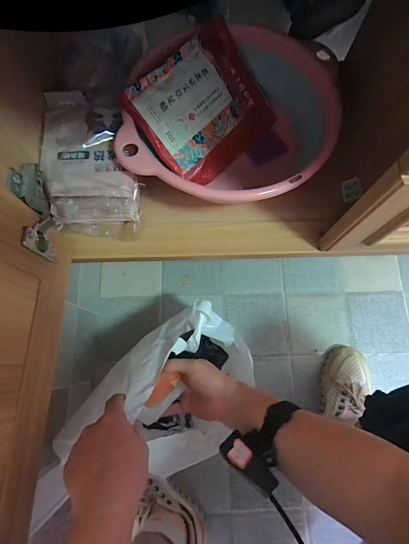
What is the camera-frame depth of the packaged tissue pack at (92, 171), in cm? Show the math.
Edges: (66, 91), (104, 236)
True span across the view ≈ 20.3 cm
Apparent span = √((104 − 66)² + (236 − 91)²) = 150 px
Focal length ≈ 310 px
Depth = focal length × true span ÷ apparent span = 310 × 20.3 ÷ 150 = 42.0 cm
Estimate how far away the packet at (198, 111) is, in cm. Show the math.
Edges: (150, 51), (222, 173)
True span across the view ≈ 19.5 cm
Apparent span = √((222 − 150)² + (173 − 51)²) = 142 px
Depth = focal length × true span ÷ apparent span = 310 × 19.5 ÷ 142 = 42.6 cm
